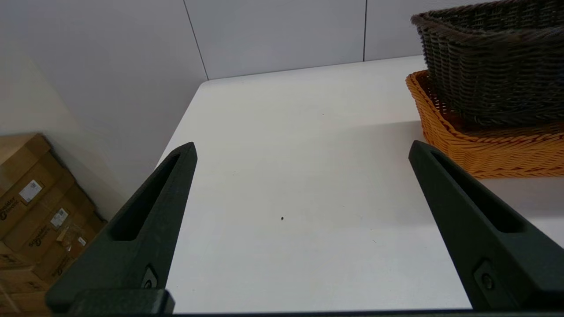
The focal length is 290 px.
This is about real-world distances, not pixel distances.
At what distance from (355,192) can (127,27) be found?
641 millimetres

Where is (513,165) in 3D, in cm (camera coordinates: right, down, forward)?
(26.0, 0.4, 32.2)

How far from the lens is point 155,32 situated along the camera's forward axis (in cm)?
65.9

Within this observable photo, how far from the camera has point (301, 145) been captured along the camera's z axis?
478 mm

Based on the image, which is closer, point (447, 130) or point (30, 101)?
point (447, 130)

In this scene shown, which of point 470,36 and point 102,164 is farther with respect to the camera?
point 102,164

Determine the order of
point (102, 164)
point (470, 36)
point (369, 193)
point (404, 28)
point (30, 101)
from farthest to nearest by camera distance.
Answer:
point (102, 164) → point (30, 101) → point (404, 28) → point (369, 193) → point (470, 36)

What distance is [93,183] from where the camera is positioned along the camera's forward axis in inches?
40.79

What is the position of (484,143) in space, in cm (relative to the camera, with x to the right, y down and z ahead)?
(20.6, -2.0, 29.4)

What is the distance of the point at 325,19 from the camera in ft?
2.088

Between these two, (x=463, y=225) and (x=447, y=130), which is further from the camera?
(x=447, y=130)

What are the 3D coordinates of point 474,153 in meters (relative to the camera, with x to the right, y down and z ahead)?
(0.202, -0.010, 0.303)

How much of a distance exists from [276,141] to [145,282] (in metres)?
0.426

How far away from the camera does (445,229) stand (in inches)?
3.78

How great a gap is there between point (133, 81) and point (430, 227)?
0.763 meters

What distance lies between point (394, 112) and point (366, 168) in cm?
16.5

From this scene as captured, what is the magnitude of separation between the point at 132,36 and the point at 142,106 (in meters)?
0.194

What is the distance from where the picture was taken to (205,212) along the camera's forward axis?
1.282ft

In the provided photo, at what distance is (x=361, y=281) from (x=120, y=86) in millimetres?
770

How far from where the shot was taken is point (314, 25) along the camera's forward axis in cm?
64.7

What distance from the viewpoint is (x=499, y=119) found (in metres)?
0.336

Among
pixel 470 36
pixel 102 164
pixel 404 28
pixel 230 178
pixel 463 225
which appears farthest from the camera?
pixel 102 164

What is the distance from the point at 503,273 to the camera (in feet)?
0.226
